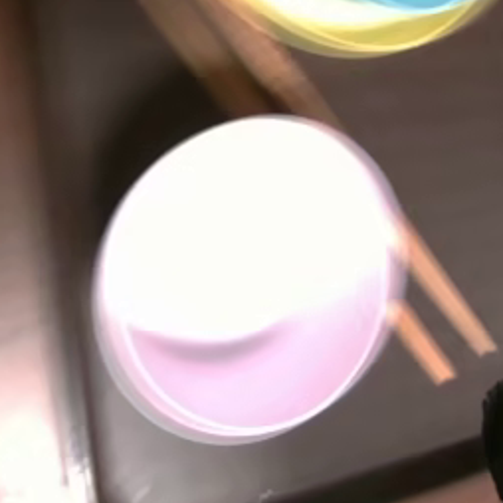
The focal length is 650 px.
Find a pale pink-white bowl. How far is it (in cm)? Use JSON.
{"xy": [250, 252], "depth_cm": 27.6}
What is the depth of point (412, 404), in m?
0.32
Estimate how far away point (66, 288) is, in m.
0.26
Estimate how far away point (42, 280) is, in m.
0.26
